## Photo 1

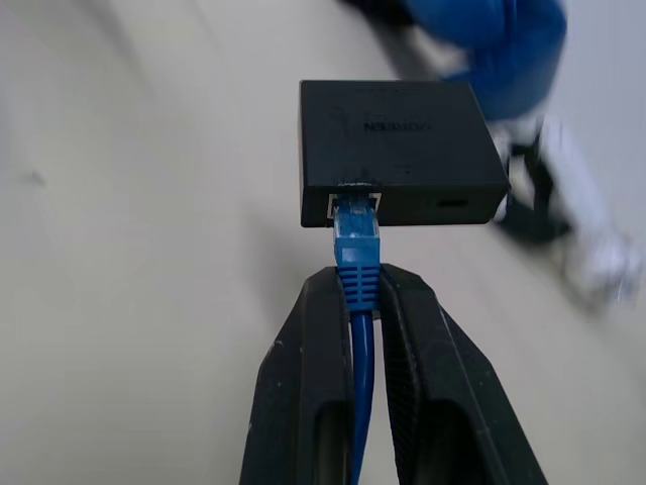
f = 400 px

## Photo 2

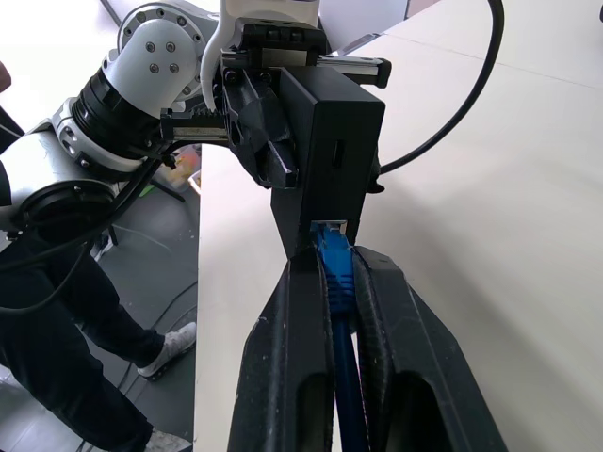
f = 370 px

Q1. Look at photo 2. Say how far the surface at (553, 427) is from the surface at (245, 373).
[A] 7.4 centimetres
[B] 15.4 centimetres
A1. B

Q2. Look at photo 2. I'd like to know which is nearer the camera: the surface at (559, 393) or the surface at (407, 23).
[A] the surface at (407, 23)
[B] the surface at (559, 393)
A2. B

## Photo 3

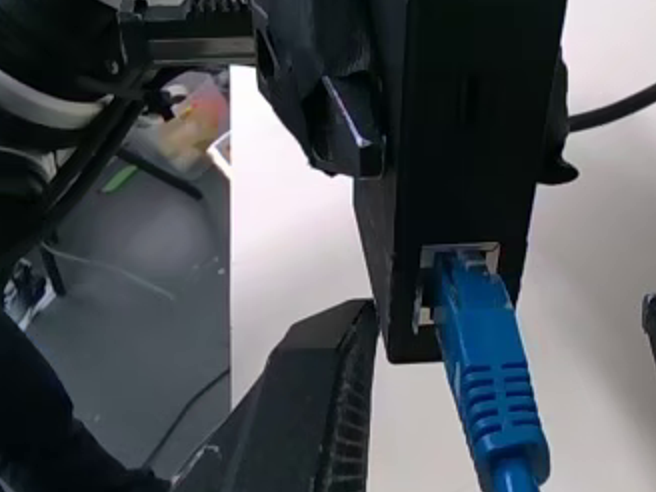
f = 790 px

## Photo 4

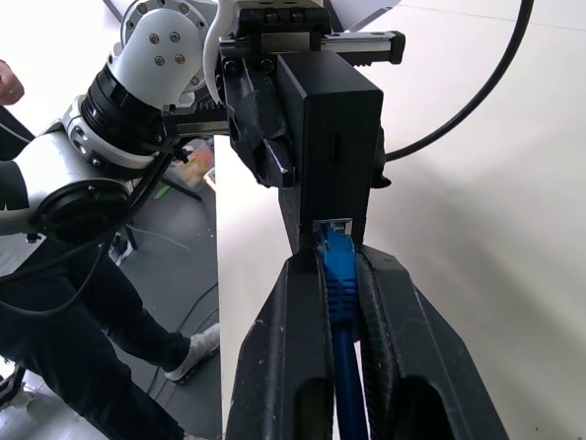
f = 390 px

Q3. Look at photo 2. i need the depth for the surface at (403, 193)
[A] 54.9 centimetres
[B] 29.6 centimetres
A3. B

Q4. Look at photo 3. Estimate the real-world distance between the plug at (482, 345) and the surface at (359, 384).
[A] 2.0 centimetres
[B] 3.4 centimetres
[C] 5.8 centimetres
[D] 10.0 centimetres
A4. A

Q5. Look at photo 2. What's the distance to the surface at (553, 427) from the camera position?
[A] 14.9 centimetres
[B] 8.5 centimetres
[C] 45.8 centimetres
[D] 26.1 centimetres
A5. A

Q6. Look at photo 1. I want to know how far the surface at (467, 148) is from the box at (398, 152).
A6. 2.0 centimetres

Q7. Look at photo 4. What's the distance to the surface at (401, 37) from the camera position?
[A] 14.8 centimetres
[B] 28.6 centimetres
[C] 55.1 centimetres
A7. A

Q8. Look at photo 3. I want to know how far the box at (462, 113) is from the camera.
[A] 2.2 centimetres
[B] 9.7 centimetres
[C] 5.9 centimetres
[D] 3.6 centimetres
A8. B

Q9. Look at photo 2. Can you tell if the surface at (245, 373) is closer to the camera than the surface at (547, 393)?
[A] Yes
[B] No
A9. A

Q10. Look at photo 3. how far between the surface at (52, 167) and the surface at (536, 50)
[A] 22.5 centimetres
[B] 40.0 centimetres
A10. A

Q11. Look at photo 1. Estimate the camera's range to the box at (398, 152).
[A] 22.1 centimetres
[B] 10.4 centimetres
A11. B

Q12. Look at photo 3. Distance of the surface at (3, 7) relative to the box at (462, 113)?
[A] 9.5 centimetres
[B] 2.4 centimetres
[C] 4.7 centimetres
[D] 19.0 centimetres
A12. D

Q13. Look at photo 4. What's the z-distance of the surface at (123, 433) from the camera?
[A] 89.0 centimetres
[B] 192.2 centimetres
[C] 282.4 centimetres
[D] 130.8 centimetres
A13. A

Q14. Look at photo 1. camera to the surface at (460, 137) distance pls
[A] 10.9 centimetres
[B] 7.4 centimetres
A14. A

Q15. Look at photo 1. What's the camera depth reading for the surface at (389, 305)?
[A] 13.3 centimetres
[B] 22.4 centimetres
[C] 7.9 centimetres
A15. C

